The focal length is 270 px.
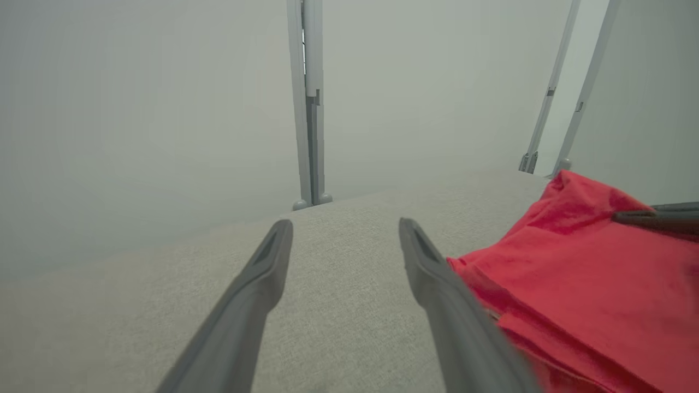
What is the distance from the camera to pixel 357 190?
77.7cm

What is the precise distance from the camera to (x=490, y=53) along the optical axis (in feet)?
2.626

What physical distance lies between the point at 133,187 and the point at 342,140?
449 mm

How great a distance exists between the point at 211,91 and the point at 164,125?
0.345ft

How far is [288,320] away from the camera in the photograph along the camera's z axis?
19.8cm

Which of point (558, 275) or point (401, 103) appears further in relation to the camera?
point (401, 103)

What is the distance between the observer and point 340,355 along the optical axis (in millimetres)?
174

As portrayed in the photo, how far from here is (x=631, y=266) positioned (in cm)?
19.4

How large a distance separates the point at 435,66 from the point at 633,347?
73.2 centimetres

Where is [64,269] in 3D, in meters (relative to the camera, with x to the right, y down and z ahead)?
(-0.299, 0.081, 0.271)

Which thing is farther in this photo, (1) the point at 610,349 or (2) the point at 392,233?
(2) the point at 392,233

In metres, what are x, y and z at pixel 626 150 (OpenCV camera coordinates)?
(0.867, -0.131, 0.806)

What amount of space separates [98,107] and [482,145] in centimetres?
102.2

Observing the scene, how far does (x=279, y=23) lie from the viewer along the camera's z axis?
0.520 m

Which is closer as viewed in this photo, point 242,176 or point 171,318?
point 171,318

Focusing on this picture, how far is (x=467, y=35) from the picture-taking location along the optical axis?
73.5cm

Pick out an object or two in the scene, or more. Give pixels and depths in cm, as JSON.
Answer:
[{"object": "garment", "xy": [579, 273], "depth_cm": 19.6}]

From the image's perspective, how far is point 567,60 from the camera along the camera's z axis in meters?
0.942
